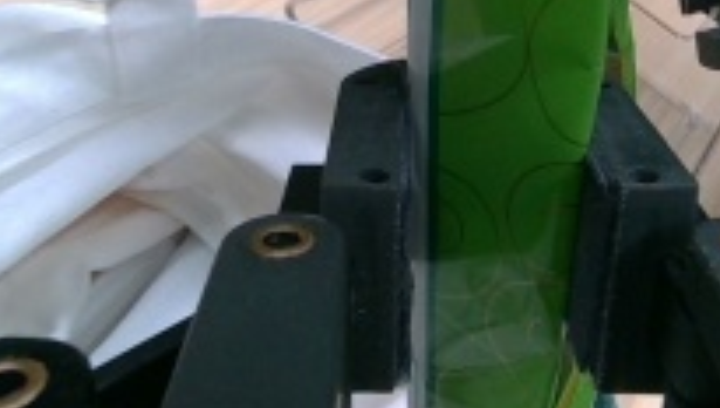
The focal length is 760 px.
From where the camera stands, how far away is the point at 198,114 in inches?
9.30

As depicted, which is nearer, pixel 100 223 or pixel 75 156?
pixel 75 156

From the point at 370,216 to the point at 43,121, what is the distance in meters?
0.153

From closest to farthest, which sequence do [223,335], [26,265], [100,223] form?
[223,335]
[26,265]
[100,223]

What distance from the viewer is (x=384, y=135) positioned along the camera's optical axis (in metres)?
0.093

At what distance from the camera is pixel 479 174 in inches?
3.50

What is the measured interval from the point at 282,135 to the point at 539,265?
0.519 feet

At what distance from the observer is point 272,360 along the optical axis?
0.063m

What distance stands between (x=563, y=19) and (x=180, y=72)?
159mm

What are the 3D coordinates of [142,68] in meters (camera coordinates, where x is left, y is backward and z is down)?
(0.060, -0.213, -0.038)

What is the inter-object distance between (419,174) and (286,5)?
31.7cm

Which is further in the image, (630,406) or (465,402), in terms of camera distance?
(630,406)

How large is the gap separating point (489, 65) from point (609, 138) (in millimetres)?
18

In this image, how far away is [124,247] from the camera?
0.256 m

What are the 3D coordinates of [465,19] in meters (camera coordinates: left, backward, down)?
(-0.012, -0.081, -0.020)

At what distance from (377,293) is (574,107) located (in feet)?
0.100

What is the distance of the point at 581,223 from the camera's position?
0.290 feet

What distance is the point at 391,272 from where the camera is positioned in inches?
3.41

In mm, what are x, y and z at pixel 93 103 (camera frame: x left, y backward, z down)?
(74, -217, -28)

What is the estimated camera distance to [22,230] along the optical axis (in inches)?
8.31

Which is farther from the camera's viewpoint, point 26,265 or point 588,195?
point 26,265

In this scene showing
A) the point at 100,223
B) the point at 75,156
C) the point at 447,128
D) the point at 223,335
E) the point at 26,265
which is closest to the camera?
the point at 223,335

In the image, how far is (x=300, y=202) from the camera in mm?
94
